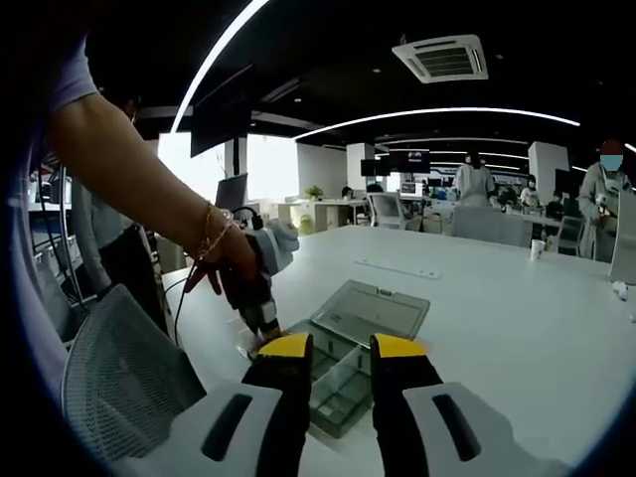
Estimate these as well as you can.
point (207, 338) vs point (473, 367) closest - Point (473, 367)
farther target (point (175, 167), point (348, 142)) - Point (348, 142)
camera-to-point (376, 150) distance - 5.63 meters
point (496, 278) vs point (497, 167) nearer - Point (496, 278)
